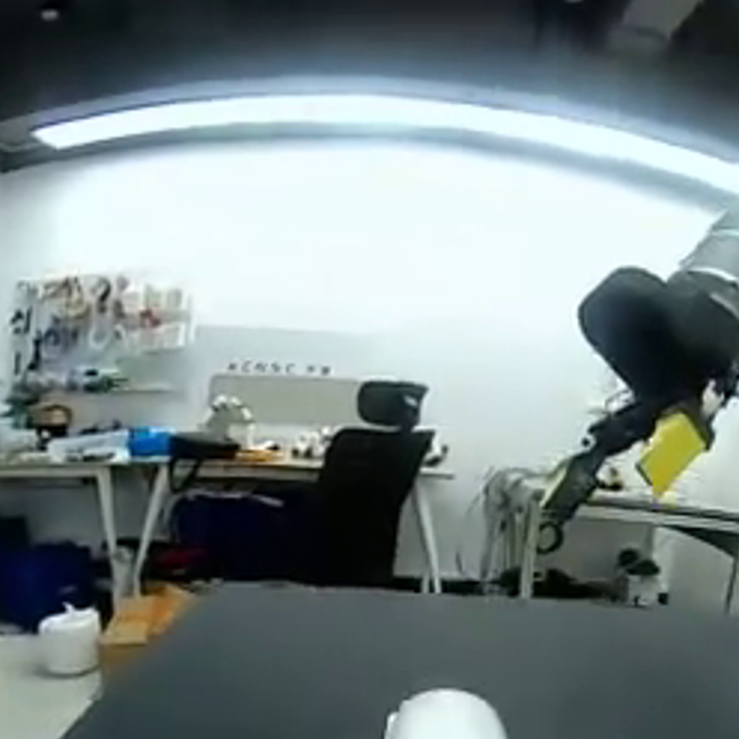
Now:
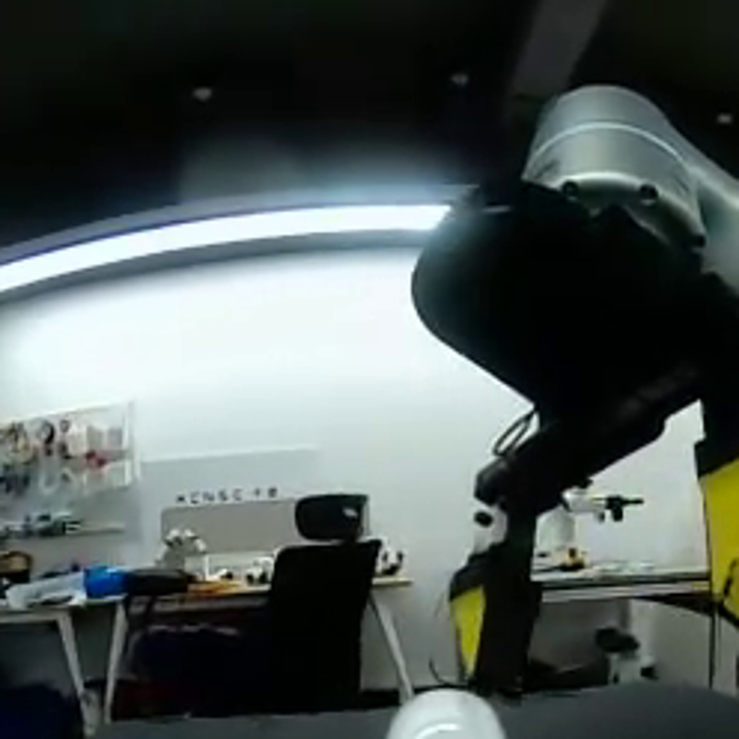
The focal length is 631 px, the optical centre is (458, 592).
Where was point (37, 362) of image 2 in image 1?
[100, 217]
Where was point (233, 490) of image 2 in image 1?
[286, 363]
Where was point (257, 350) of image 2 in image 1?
[329, 229]
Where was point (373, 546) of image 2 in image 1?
[426, 436]
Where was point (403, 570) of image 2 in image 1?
[446, 462]
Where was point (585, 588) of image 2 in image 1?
[621, 509]
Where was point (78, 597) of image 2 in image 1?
[121, 455]
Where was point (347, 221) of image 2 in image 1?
[438, 119]
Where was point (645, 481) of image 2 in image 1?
hidden
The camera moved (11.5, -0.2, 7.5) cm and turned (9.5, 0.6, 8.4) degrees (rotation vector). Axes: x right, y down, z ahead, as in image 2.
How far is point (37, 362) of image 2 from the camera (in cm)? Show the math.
Match in image 1: (100, 217)
Lens distortion: too large to triangulate
Depth by eye ≈ 279.4 cm
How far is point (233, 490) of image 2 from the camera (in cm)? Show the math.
Match in image 1: (286, 363)
Lens distortion: too large to triangulate
Depth by eye ≈ 296.5 cm
